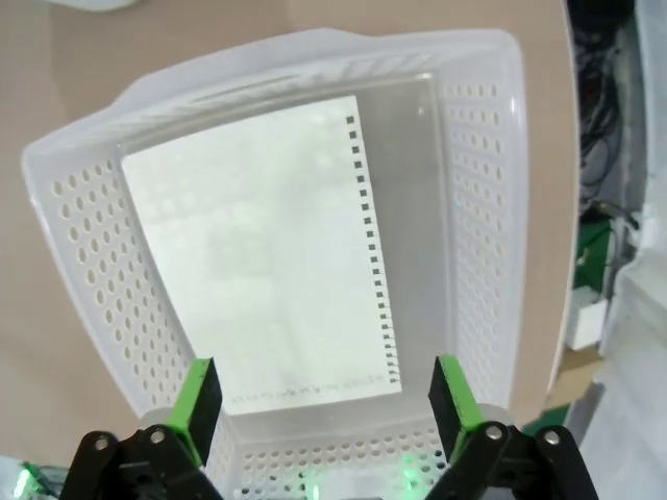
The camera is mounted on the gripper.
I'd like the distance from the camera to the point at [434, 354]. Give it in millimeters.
266 millimeters
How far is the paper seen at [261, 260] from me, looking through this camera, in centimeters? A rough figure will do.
23 centimeters
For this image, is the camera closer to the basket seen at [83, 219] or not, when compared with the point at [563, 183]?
yes
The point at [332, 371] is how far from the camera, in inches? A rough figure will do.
10 inches
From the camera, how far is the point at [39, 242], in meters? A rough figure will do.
0.21 meters
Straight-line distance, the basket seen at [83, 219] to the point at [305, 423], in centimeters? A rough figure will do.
23 centimeters
